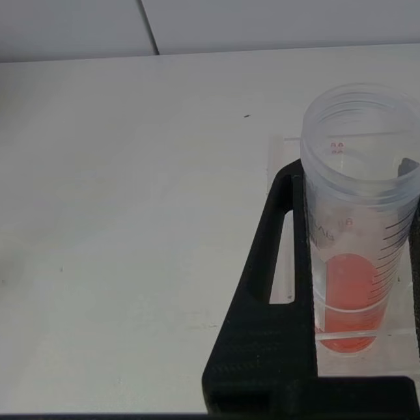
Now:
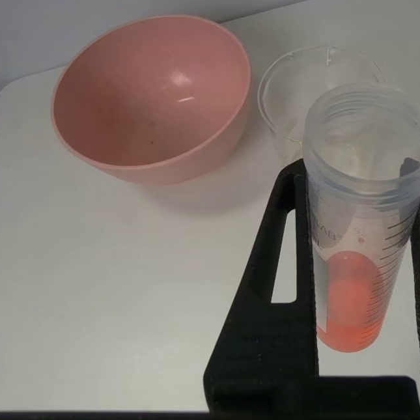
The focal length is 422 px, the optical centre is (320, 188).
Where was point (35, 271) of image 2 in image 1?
out of view
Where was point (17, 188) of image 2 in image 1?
out of view
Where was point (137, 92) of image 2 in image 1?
out of view
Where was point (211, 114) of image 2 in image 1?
out of view
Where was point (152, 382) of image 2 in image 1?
out of view
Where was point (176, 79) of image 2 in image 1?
out of view
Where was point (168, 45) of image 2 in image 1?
out of view
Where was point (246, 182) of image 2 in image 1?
out of view
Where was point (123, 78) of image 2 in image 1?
out of view
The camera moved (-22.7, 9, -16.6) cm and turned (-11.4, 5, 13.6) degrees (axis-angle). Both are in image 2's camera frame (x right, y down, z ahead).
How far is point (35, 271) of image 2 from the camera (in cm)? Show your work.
In image 1: out of view, so can't triangulate
Depth by eye ≈ 33.6 cm
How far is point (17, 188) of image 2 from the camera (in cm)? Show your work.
In image 1: out of view, so can't triangulate
Depth by eye ≈ 37.2 cm
